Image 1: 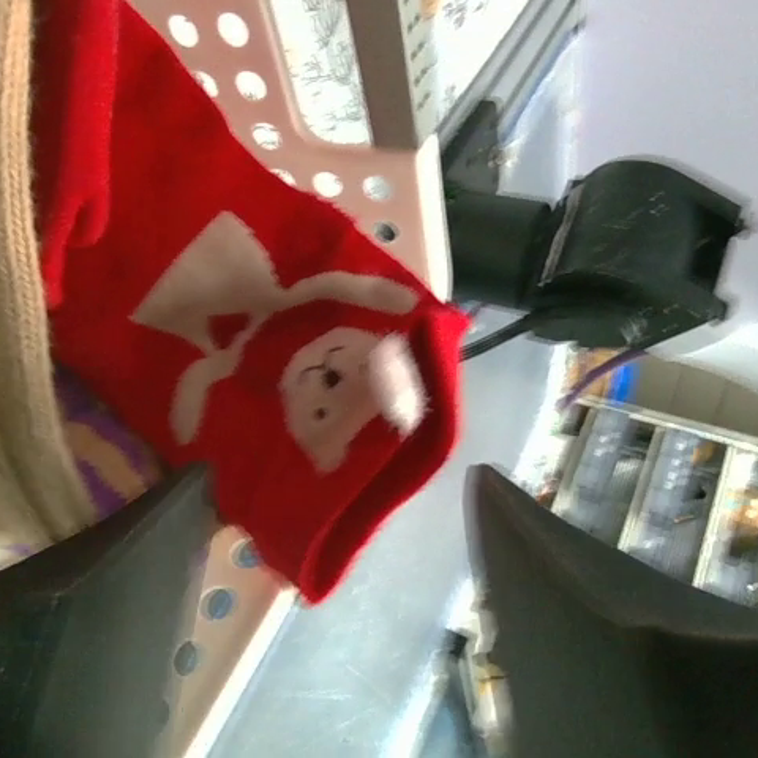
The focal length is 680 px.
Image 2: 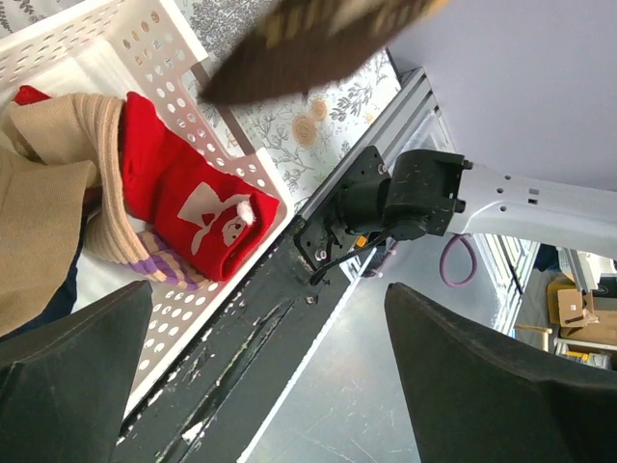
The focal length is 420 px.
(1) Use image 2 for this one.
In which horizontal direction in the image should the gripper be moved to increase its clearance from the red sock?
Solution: right
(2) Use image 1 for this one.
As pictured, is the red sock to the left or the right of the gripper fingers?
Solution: left
